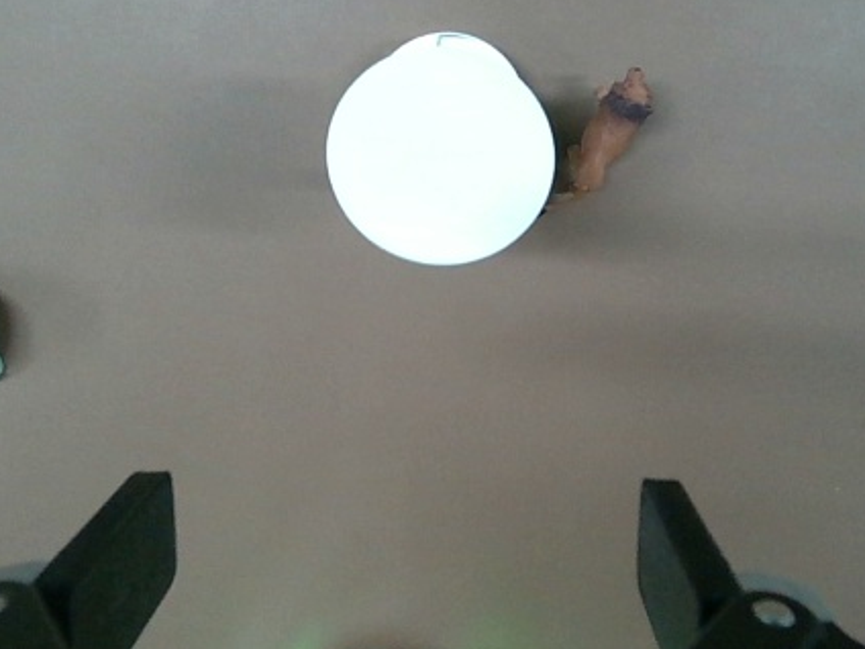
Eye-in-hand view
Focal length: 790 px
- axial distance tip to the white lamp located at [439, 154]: 9.7 in.
